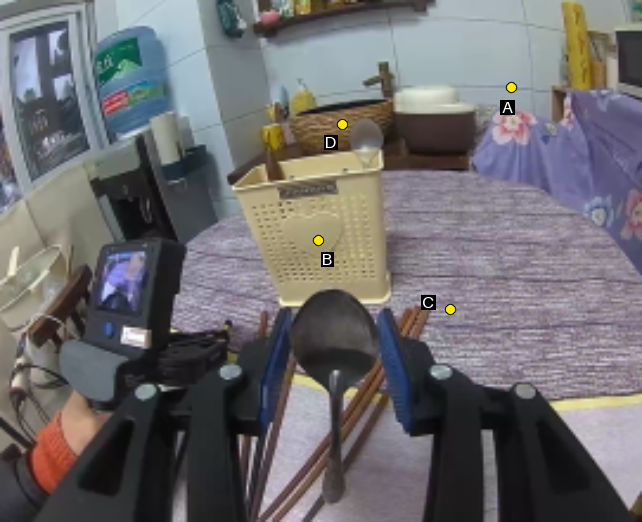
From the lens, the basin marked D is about 78.2 cm away.
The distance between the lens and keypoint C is 28.3 cm.
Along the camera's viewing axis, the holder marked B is 27.8 cm out.
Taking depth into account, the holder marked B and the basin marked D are 63.2 cm apart.
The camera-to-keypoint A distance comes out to 84.2 cm.
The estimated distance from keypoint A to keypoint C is 114.1 cm.
